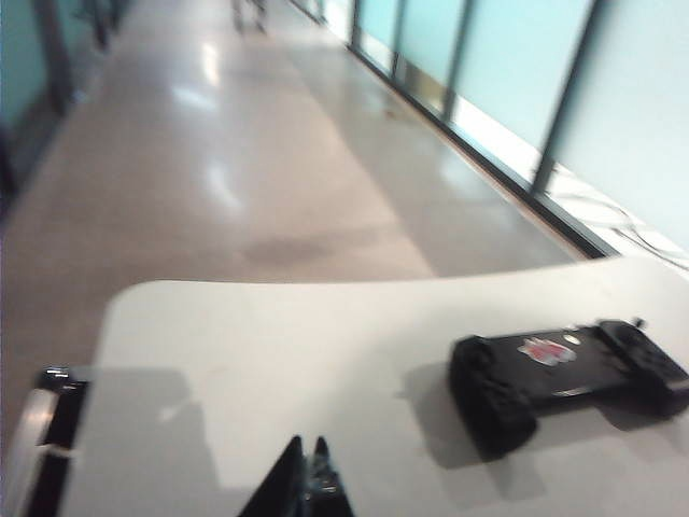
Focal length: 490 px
- distance gripper fingertips→the red-and-white sticker at <549, 352> (cm)? Tell me briefly.
- Close to 42.7 cm.
